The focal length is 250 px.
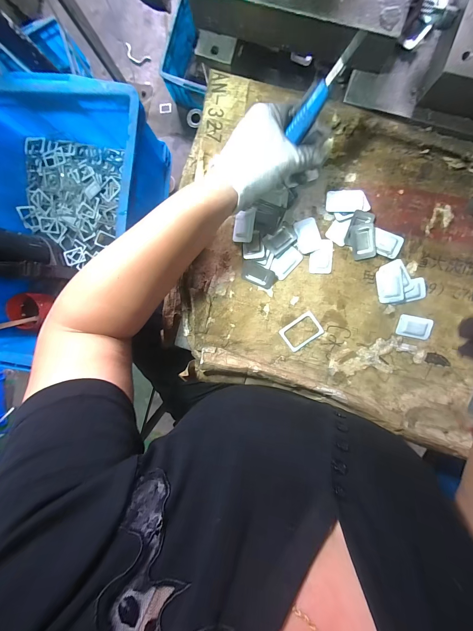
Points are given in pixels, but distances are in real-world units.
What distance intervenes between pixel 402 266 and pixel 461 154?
12.7cm

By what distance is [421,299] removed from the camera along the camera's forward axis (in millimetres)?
306

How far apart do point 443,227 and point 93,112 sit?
0.597 meters

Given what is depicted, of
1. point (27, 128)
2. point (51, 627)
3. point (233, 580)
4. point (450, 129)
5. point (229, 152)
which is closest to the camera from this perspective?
point (51, 627)

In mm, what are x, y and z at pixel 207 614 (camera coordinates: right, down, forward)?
(-15, 155, 131)

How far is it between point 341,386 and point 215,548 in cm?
24.0

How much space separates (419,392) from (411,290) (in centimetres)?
13.5

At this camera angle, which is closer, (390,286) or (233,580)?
(233,580)

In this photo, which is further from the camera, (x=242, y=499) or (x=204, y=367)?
(x=204, y=367)

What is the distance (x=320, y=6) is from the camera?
0.224 m

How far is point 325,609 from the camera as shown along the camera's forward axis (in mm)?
147

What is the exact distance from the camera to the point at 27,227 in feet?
1.917

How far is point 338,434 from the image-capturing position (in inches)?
9.71

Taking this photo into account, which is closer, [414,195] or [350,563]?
[350,563]

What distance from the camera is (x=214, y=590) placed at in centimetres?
14.0

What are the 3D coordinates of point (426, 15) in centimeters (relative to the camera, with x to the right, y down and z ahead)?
(18.9, -29.8, 25.1)

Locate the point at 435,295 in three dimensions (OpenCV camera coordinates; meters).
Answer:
(0.242, -0.024, 0.305)

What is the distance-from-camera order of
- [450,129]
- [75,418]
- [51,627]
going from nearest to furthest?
[51,627] < [75,418] < [450,129]

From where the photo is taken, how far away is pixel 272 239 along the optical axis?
1.009 ft

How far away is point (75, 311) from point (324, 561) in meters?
0.279

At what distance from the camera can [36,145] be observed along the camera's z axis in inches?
21.96

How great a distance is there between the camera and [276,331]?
1.084 feet

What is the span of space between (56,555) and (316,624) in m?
0.147
